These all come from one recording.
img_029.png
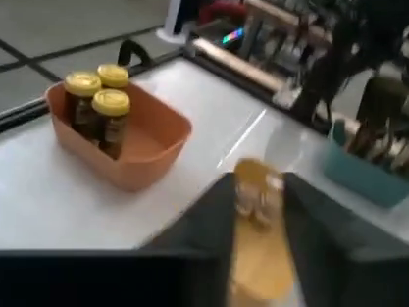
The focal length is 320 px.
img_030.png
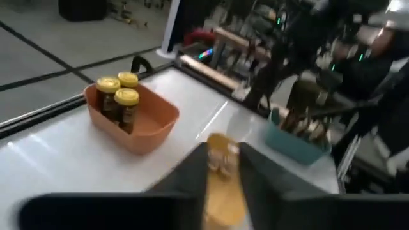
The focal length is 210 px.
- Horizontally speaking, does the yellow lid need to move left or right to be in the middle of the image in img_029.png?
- Right
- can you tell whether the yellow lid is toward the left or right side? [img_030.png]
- Left
